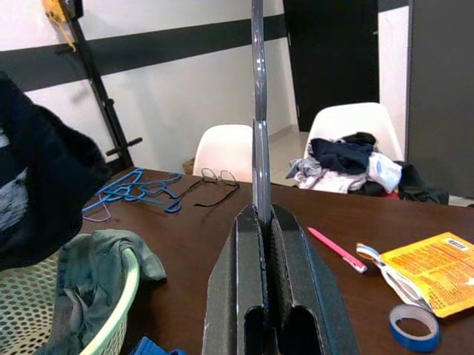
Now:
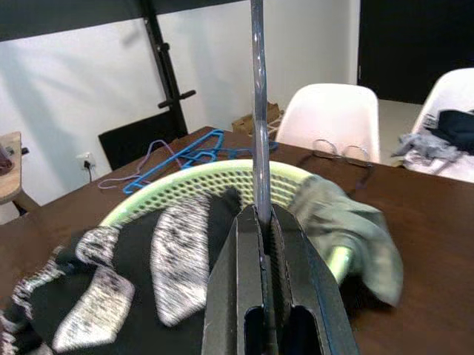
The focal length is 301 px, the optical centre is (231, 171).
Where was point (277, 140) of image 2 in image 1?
[192, 173]
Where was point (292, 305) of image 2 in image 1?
on the gripper
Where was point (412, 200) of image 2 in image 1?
hidden
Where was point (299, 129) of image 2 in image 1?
[207, 163]
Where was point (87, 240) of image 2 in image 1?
out of view
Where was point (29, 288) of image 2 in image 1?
out of view
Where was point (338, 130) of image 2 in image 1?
[233, 160]
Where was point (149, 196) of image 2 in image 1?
hidden
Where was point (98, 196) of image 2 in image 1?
hidden
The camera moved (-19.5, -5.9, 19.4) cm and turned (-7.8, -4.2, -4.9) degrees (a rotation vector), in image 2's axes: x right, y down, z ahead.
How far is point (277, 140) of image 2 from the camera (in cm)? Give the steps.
Match in image 1: (192, 173)
Lens distortion: small
With the camera's turn undone = (192, 173) rotated by (7.8, 4.2, 4.9) degrees = (216, 130)
Disparity in x = 216 - 277 = -61 px
Pixels from centre = 216 - 231 = -15 px
Depth = (focal length × move right - pixels from centre × move ahead) / disparity = (301 × (-19.5) - (-15) × 19.4) / (-61) = (-5869.5 - (-291)) / (-61) = -5578.5 / (-61) = 91.5 cm
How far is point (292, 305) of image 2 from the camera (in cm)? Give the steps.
Match in image 1: it moves with the camera, so can't triangulate
Depth ≈ 6.6 cm
